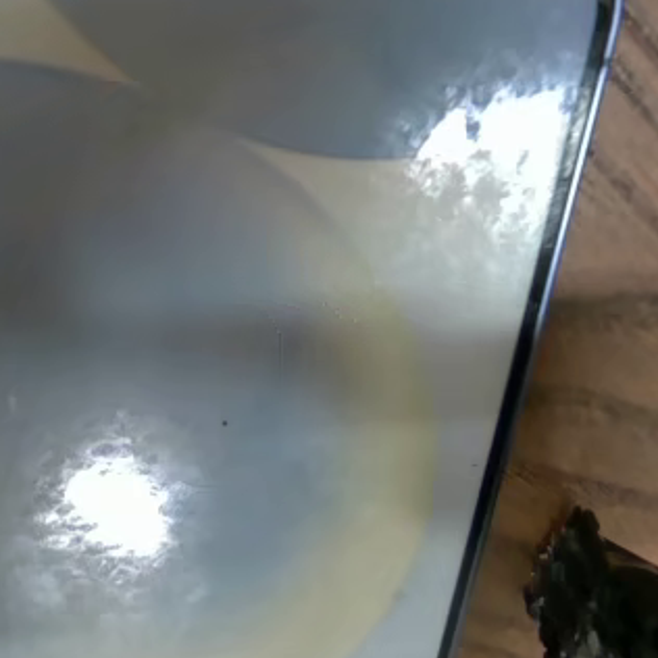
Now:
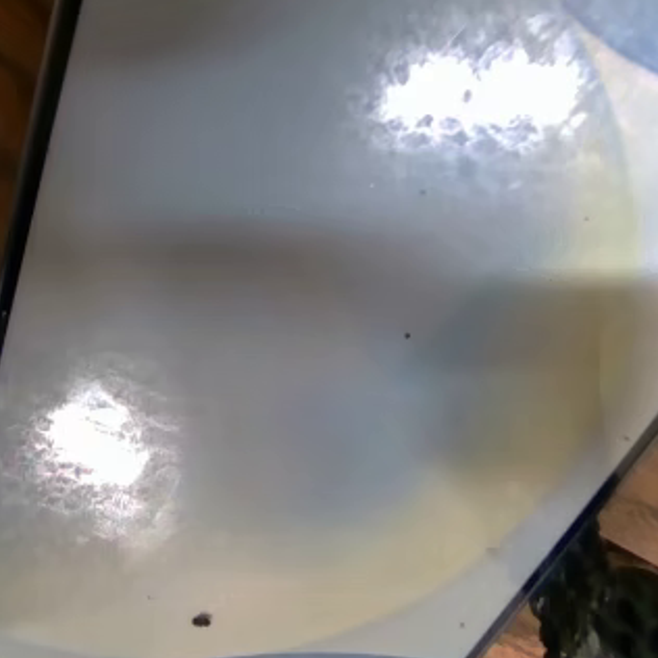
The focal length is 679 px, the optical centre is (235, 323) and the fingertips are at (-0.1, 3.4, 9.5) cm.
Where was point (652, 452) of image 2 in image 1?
[502, 479]
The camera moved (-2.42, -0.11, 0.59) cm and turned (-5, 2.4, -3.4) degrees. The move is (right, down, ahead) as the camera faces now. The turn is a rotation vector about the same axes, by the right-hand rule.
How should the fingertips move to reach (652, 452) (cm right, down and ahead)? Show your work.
Same point in image 1: (502, 479)
Lens distortion: small
Corrected for the turn = (502, 479) rotated by (5, -2.4, 3.4) degrees = (458, 430)
Parallax in x = 458 - 652 = -194 px
Pixels from centre = 458 - 235 = 223 px
Depth = (focal length · move right - pixels from centre · move ahead) / parallax = (679 · (-2.42) - 223 · 0.59) / (-194) = (-1643.18 - 131.57) / (-194) = -1774.75 / (-194) = 9.1 cm
Right of the camera = (x - centre x) · depth / focal length = (652 - 235) · 9.1 / 679 = 5.6 cm
Down from the camera = (y - centre y) · depth / focal length = (452 - 323) · 9.1 / 679 = 1.7 cm
Offset = (right, down, depth) - fingertips = (5.6, 1.7, 9.1) - (-0.1, 3.4, 9.5) = (5.7, -1.7, -0.4) cm
Between the fingers? no
